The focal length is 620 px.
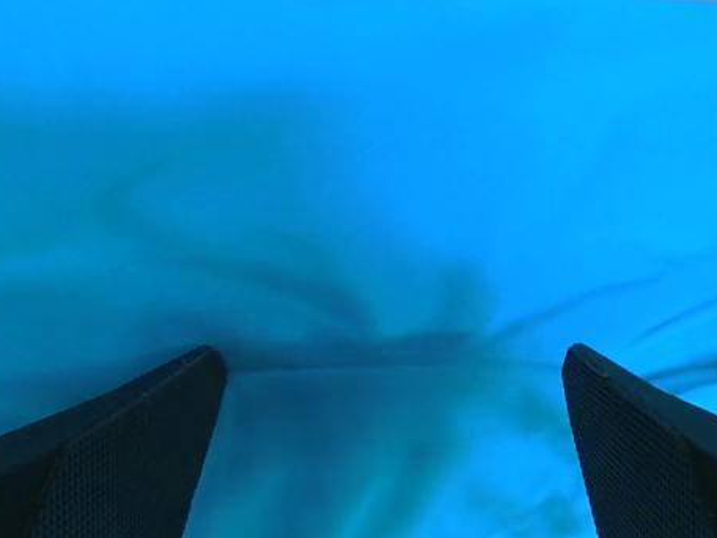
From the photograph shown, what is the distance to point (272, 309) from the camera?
159 millimetres

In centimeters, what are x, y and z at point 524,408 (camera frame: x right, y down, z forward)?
(5.2, 4.4, 18.9)

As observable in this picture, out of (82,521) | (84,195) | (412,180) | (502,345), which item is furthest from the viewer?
(502,345)

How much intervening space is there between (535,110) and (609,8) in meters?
0.039

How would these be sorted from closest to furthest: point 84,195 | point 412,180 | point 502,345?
point 84,195, point 412,180, point 502,345

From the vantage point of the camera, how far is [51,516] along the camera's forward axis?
0.085 metres

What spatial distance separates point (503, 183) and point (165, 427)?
10.8 centimetres

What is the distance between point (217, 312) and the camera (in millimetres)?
154

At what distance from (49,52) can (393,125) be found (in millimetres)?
77

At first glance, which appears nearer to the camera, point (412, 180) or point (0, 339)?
point (0, 339)

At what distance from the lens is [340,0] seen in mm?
150

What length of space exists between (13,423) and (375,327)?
0.088m

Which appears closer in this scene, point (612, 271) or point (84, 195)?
point (84, 195)

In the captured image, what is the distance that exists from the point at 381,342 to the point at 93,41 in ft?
0.323

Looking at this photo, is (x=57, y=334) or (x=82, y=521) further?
(x=57, y=334)

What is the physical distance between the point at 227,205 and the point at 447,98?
0.063 metres

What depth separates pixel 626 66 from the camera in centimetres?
18.0

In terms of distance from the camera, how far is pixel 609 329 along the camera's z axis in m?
0.196

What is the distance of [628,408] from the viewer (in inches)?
3.98

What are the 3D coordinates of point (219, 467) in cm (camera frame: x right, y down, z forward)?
(-3.6, 5.2, 16.2)

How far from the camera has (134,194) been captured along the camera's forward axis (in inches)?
5.58

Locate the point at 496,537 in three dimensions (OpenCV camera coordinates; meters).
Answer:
(0.045, 0.089, 0.198)

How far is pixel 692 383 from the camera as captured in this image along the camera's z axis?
0.219 m
